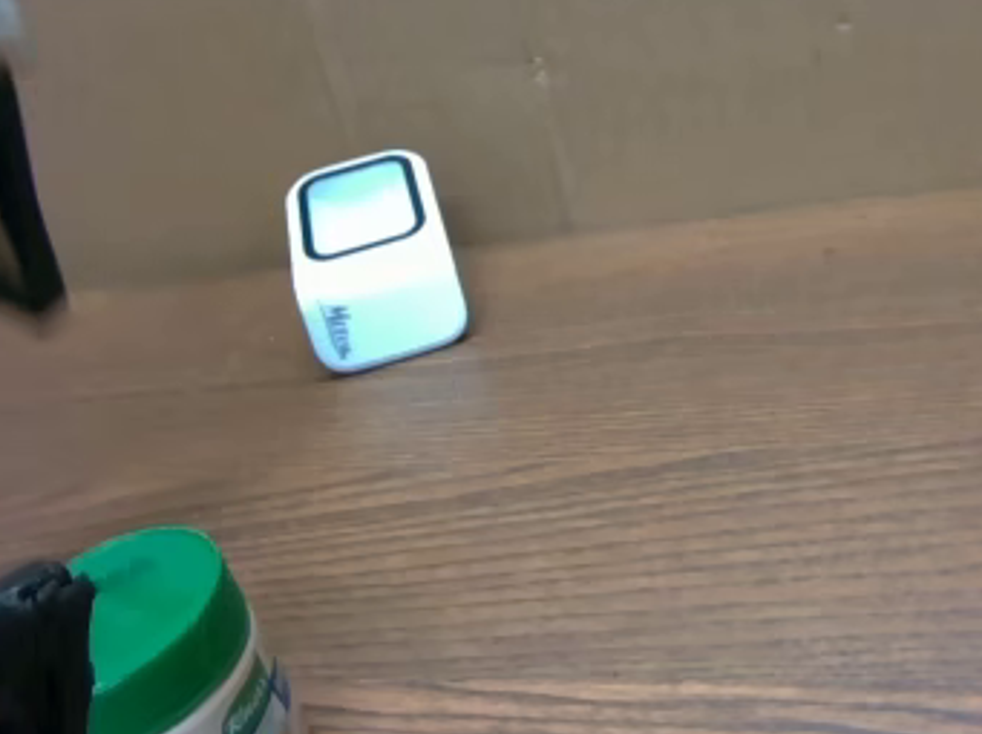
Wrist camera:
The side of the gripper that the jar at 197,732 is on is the left.
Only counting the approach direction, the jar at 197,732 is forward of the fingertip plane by 107mm.
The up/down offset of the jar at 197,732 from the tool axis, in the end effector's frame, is 150mm down.
